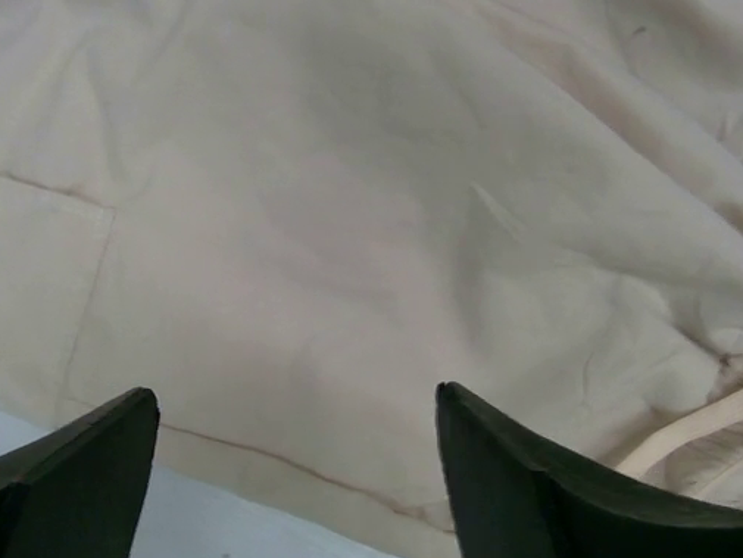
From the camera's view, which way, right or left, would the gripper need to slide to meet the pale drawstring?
right
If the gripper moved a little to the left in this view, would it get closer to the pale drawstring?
no
